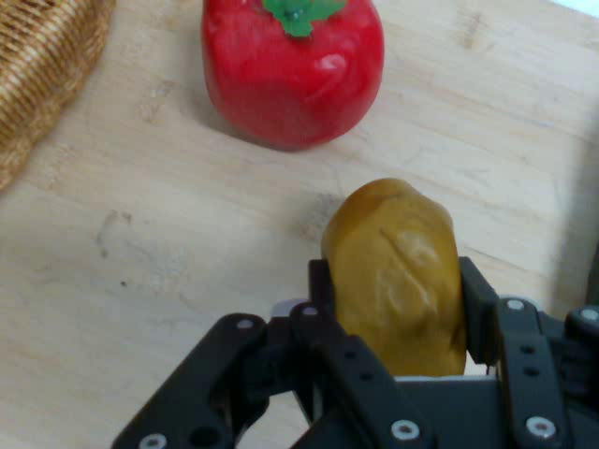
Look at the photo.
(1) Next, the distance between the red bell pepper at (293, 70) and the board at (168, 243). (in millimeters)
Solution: They're about 91 mm apart.
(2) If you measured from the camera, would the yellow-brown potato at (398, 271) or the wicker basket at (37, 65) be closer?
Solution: I'd say the yellow-brown potato.
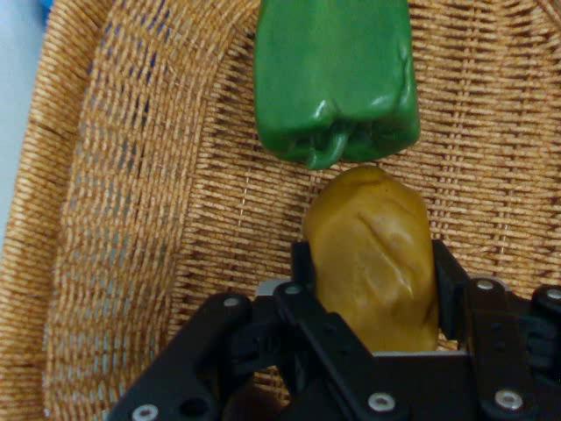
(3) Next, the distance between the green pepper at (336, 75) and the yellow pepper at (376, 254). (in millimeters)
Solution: They're about 67 mm apart.
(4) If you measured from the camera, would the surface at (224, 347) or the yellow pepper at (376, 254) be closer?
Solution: I'd say the surface at (224, 347).
